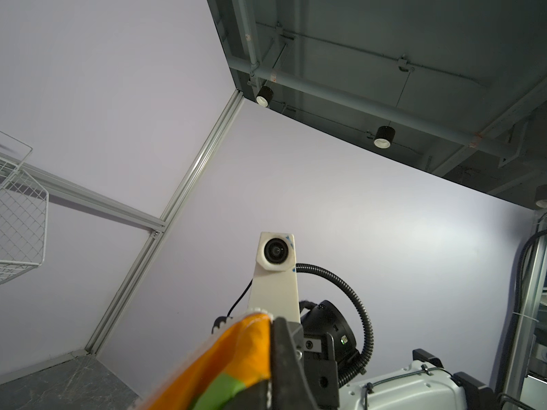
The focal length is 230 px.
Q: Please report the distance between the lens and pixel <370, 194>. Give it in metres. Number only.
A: 0.781
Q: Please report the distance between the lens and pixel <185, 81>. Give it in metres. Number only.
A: 0.646
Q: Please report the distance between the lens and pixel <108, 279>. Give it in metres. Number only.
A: 0.661
